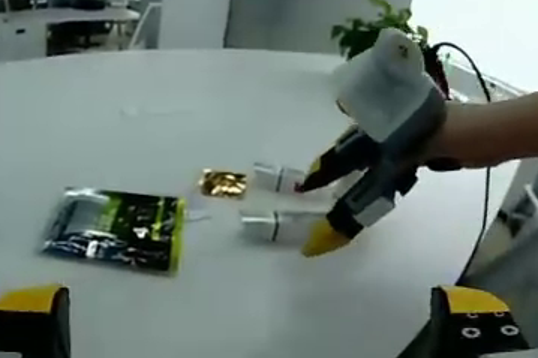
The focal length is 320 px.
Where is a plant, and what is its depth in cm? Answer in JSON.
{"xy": [355, 35], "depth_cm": 105.2}
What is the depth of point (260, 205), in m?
0.41
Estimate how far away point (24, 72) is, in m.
0.75
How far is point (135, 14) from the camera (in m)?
2.38
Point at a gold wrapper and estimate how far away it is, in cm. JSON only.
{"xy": [219, 184], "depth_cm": 43.6}
